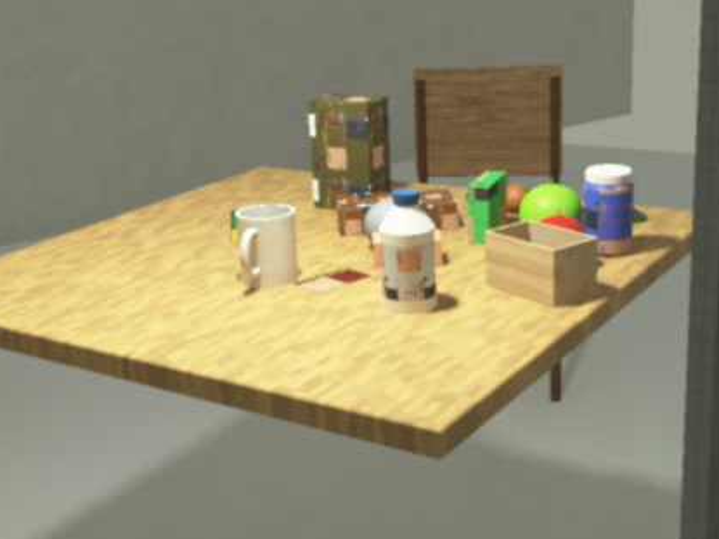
Estimate the distance that separates the spot at 553,189 and the jar at 608,208. Use metres.
about 0.09 metres
Estimate the camera's range to the jar at 608,208. Use metres.
about 1.47 metres
Tell me which of the box at 485,205 and the spot at 25,484 is more distant from the lens.
the spot at 25,484
Tell me the distance from the viewpoint to the bin at 541,264. Use metres.
about 1.32 metres
The card at 331,279 is how far from the camera? Use metres.
about 1.45 metres
